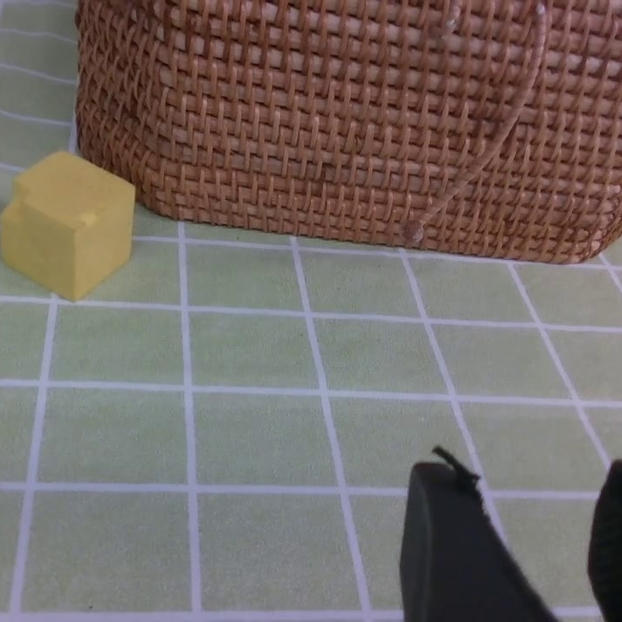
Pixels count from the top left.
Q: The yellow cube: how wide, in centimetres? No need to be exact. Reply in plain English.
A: Approximately 5 cm.
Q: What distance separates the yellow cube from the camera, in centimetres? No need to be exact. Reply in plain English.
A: It's about 27 cm away.
